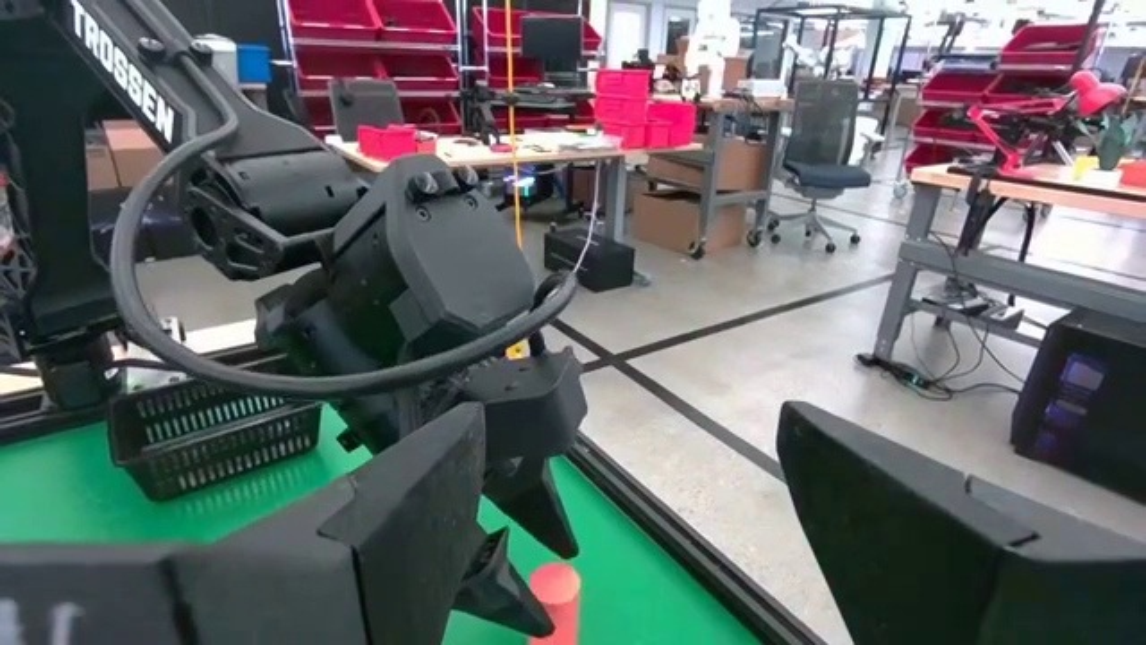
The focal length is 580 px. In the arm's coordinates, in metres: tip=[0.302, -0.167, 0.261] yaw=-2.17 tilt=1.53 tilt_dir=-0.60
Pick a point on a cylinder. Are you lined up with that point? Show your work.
Cylinder: at (557, 597)
Going straight down, the gripper lands: below the image
Offset right in the image ≈ -0.019 m
Offset up in the image ≈ 0.145 m
Image right, in the arm's axes = (cos(yaw), sin(yaw)) = (cos(-2.17), sin(-2.17)) = (-0.564, -0.826)
Image up, in the arm's axes = (-sin(yaw), cos(yaw)) = (0.826, -0.564)
Move = offset right * image right + offset up * image up = -0.019 * (-0.564, -0.826) + 0.145 * (0.826, -0.564) = (0.130, -0.066) m
New position = tip + move = (0.302, -0.167) + (0.130, -0.066) = (0.432, -0.233) m
Distance to move = sqrt(0.130^2 + (-0.066)^2) = 0.146 m
Lined up (within 0.02 m)? 0.146 >= 0.02, so no
